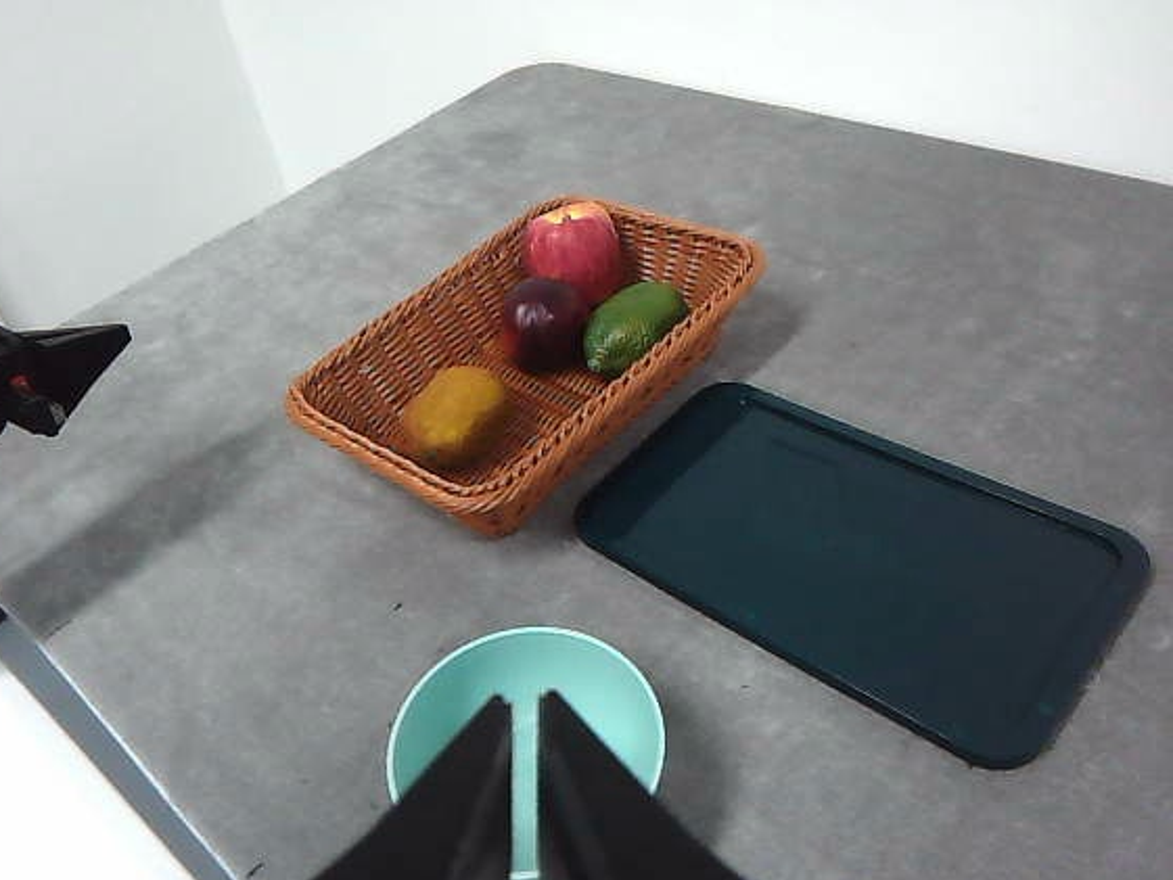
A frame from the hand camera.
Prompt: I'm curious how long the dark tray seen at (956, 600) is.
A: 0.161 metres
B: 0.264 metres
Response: B

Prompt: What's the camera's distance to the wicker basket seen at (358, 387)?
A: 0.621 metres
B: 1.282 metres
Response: A

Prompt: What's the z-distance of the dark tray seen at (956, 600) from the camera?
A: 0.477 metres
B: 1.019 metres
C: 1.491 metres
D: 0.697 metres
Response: A

